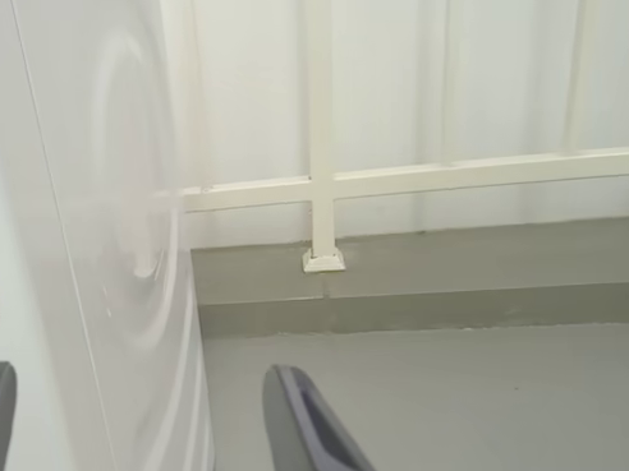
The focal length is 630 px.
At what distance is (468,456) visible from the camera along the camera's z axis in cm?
86.9

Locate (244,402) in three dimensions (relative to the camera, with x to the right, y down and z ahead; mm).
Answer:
(-102, 262, 977)

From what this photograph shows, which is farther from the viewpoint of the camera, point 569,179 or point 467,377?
point 569,179

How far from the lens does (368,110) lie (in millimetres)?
1233

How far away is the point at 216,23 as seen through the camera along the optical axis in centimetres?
116.2

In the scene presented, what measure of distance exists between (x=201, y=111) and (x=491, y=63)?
0.488m

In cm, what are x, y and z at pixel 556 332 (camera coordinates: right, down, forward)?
(38.2, 16.5, 115.9)

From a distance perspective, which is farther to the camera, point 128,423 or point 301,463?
point 128,423

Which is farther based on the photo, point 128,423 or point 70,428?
point 128,423

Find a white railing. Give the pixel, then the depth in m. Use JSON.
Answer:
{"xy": [327, 166], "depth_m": 1.220}

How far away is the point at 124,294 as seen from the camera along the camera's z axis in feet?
1.340

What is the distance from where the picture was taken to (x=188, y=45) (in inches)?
45.74

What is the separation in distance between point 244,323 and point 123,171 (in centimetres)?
75.9

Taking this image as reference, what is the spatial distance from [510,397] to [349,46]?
2.084 ft

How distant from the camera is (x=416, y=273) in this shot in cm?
122.4

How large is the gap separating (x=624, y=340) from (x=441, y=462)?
1.407ft

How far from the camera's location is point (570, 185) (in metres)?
1.356

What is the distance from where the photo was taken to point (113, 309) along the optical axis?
1.242ft
